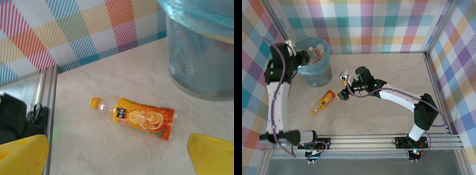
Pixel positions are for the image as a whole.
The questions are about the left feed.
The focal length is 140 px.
**Question:** Range to the pale marbled table at [92, 157]?
(A) 0.212m
(B) 0.493m
(C) 0.323m
(D) 0.139m
**Answer:** C

**Question:** The pale marbled table at [92, 157] is how far from the spot at [100, 21]?
(A) 0.436m
(B) 0.252m
**Answer:** A

**Question:** Estimate, in the real 3D scene, the distance from the spot at [211, 13] to the spot at [222, 16]. (Unit: meters)
**Answer:** 0.014m

**Question:** the depth at the spot at [55, 64]?
(A) 0.597m
(B) 2.593m
(C) 0.287m
(D) 1.244m
**Answer:** A

**Question:** What's the camera depth reading for the spot at [222, 16]?
(A) 0.185m
(B) 0.727m
(C) 0.366m
**Answer:** A

**Question:** Compared with the spot at [100, 21], is the spot at [211, 13] closer to the camera?
(A) Yes
(B) No
**Answer:** A

